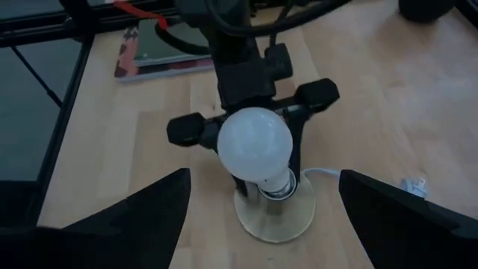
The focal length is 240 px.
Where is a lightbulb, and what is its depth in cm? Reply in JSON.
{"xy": [255, 138], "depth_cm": 17.9}
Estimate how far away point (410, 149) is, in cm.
32.3
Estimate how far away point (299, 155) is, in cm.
26.8
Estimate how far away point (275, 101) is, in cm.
27.9
